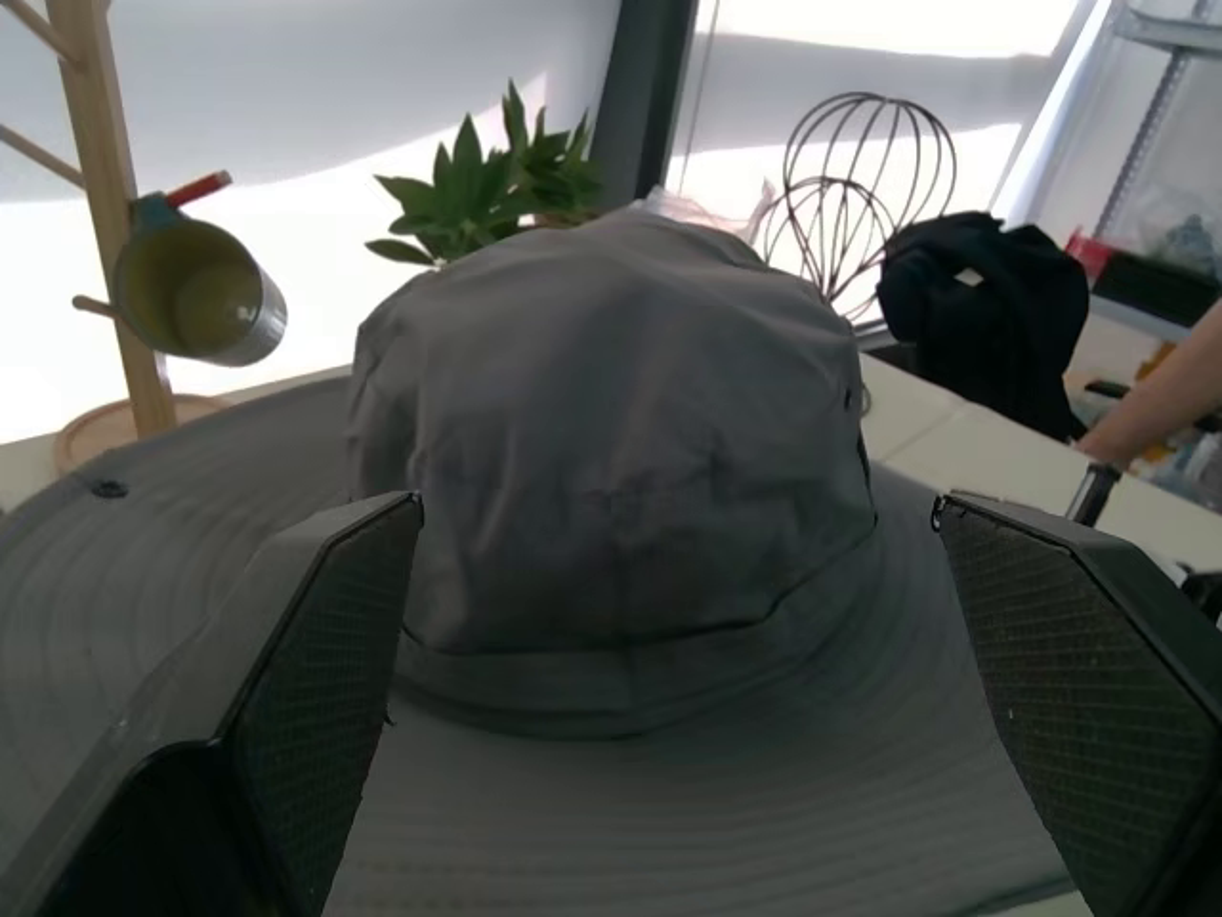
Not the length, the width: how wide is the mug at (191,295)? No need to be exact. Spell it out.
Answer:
eleven centimetres
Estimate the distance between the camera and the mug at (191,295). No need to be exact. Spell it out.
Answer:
forty-five centimetres
